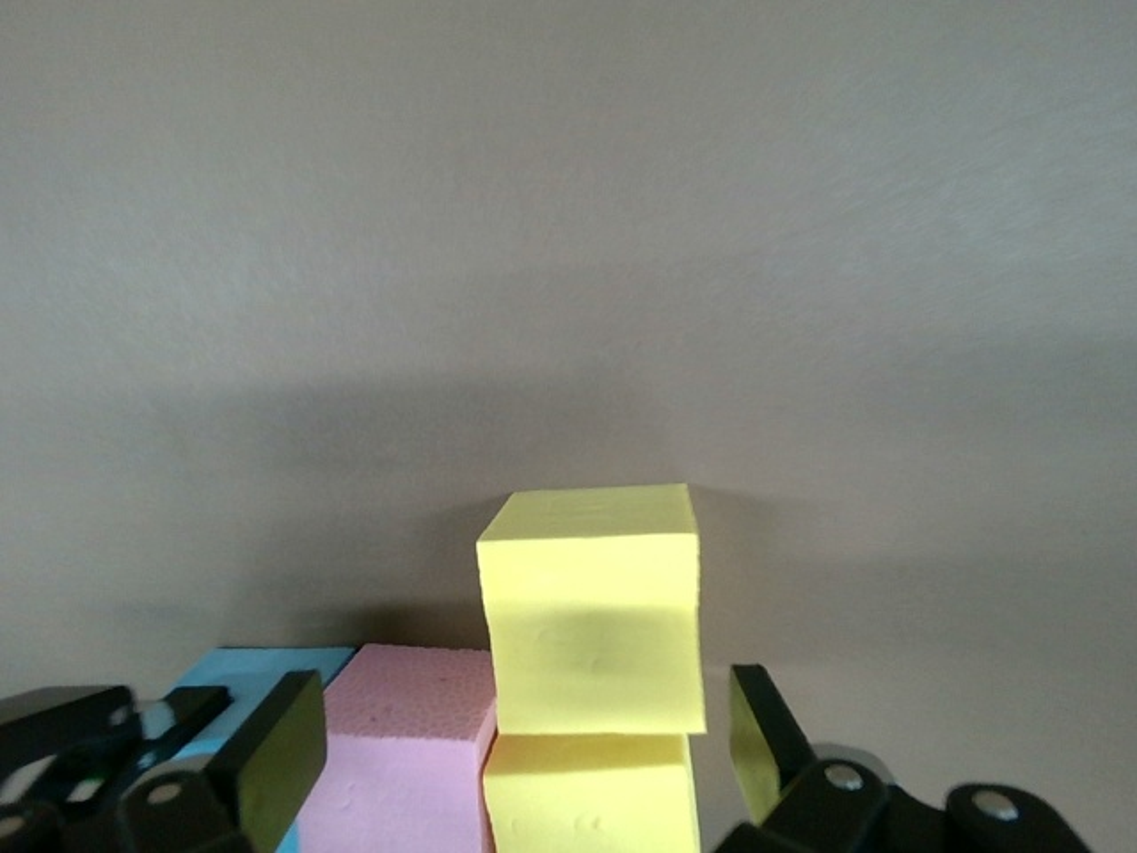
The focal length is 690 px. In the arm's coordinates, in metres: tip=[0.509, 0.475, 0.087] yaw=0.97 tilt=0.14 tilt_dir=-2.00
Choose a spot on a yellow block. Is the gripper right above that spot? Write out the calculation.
Yellow block: pixel (590, 569)
Where the gripper would land: (546, 630)
Error right in the picture ≈ 0.012 m
Error up in the picture ≈ 0.018 m
Picture right, in the arm's axes = (cos(yaw), sin(yaw)) = (cos(0.97), sin(0.97)) = (0.565, 0.825)
Picture up, in the arm's axes = (-sin(yaw), cos(yaw)) = (-0.825, 0.565)
Move = error right * picture right + error up * picture up = 0.012 * (0.565, 0.825) + 0.018 * (-0.825, 0.565) = (-0.008, 0.020) m
Target = tip + move = (0.509, 0.475) + (-0.008, 0.020) = (0.501, 0.495) m
Distance to move = sqrt((-0.008)^2 + 0.020^2) = 0.022 m
Lined up (within 0.02 m)? 0.022 >= 0.02, so no
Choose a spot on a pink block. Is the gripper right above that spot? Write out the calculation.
Pink block: pixel (413, 720)
Where the gripper would land: (546, 630)
Error right in the picture ≈ -0.045 m
Error up in the picture ≈ -0.037 m
Picture right, in the arm's axes = (cos(yaw), sin(yaw)) = (cos(0.97), sin(0.97)) = (0.565, 0.825)
Picture up, in the arm's axes = (-sin(yaw), cos(yaw)) = (-0.825, 0.565)
Move = error right * picture right + error up * picture up = -0.045 * (0.565, 0.825) + (-0.037) * (-0.825, 0.565) = (0.005, -0.058) m
Target = tip + move = (0.509, 0.475) + (0.005, -0.058) = (0.514, 0.417) m
Distance to move = sqrt(0.005^2 + (-0.058)^2) = 0.058 m
Lined up (within 0.02 m)? 0.058 >= 0.02, so no
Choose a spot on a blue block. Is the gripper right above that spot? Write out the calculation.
Blue block: pixel (251, 674)
Where the gripper would land: (546, 630)
Error right in the picture ≈ -0.115 m
Error up in the picture ≈ -0.039 m
Picture right, in the arm's axes = (cos(yaw), sin(yaw)) = (cos(0.97), sin(0.97)) = (0.565, 0.825)
Picture up, in the arm's axes = (-sin(yaw), cos(yaw)) = (-0.825, 0.565)
Move = error right * picture right + error up * picture up = -0.115 * (0.565, 0.825) + (-0.039) * (-0.825, 0.565) = (-0.033, -0.117) m
Target = tip + move = (0.509, 0.475) + (-0.033, -0.117) = (0.476, 0.358) m
Distance to move = sqrt((-0.033)^2 + (-0.117)^2) = 0.122 m
Lined up (within 0.02 m)? 0.122 >= 0.02, so no
